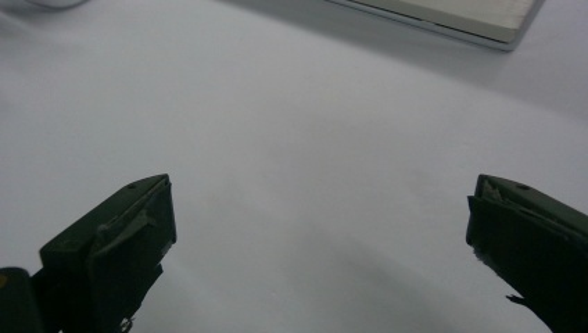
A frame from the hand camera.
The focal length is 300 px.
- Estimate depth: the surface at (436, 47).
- About 21.5 cm.
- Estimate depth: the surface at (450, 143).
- About 16.9 cm.
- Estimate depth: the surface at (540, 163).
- About 15.6 cm.
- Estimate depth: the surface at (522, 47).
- About 20.6 cm.
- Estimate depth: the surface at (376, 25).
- About 23.6 cm.
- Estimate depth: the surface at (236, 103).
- About 20.1 cm.
